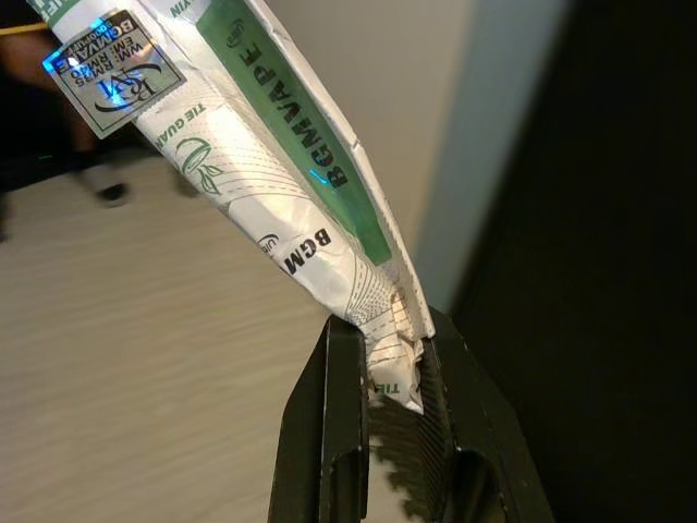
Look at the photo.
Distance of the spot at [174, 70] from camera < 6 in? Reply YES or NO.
YES

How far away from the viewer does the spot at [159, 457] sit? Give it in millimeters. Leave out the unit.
870

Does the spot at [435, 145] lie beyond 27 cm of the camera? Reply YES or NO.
YES

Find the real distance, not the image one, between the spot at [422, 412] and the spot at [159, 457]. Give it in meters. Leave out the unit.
0.949

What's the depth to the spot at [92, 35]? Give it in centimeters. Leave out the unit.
7.9

